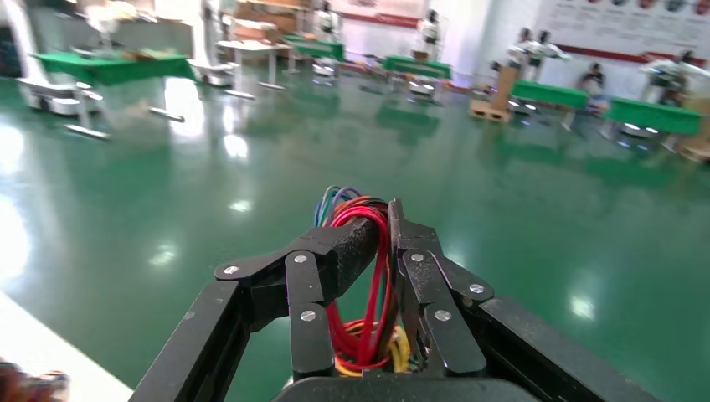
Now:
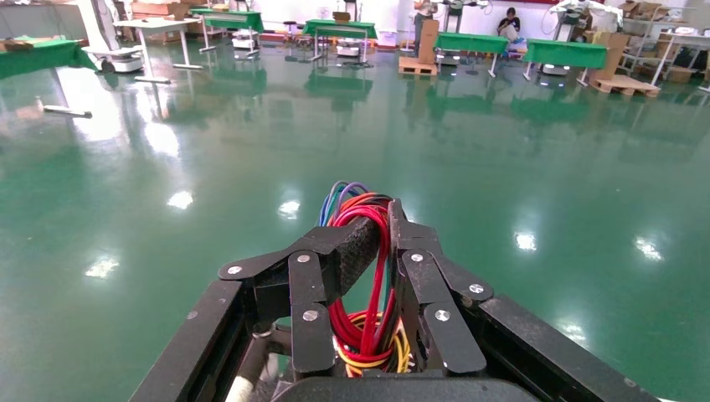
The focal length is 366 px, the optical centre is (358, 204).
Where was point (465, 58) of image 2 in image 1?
[540, 108]
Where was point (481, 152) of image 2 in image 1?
[543, 205]
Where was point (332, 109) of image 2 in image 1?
[397, 141]
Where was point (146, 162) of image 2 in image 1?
[221, 168]
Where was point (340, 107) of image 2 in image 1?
[405, 141]
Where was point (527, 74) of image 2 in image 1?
[606, 132]
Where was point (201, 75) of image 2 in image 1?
[281, 95]
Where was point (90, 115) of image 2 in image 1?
[183, 120]
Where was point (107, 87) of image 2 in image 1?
[201, 97]
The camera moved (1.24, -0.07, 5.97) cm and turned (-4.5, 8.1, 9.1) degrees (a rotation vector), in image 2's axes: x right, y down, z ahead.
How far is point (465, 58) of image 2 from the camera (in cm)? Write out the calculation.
Match in image 1: (540, 108)
Lens distortion: small
Without the rotation = (540, 108) rotated by (4.5, -8.1, -9.1) degrees = (465, 60)
Parallax in y = 60 - 58 = 2 px, too small to triangulate
Depth ≈ 714.2 cm
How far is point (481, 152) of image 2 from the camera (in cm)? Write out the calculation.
Match in image 1: (543, 205)
Lens distortion: small
Without the rotation = (543, 205) rotated by (4.5, -8.1, -9.1) degrees = (479, 153)
Parallax in x = 479 - 481 = -2 px, too small to triangulate
Depth ≈ 345.1 cm
